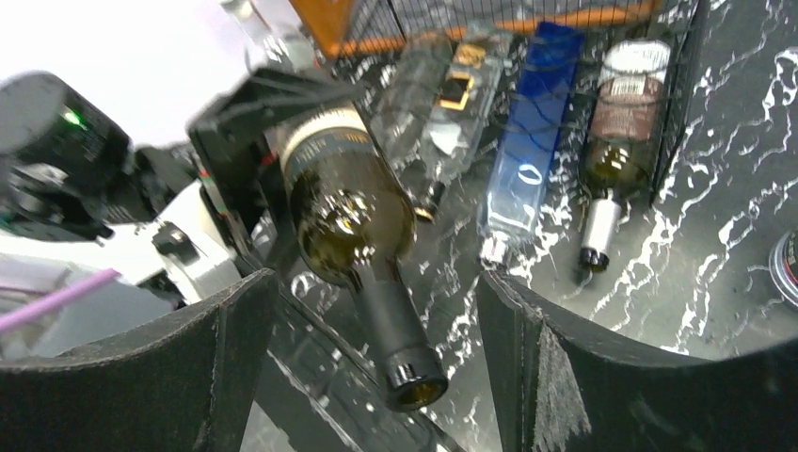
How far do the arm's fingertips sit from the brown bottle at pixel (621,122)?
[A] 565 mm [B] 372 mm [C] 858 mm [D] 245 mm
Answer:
[B] 372 mm
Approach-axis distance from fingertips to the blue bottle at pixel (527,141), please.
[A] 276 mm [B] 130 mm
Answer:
[A] 276 mm
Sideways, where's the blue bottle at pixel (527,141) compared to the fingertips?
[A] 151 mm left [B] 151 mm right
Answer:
[B] 151 mm right
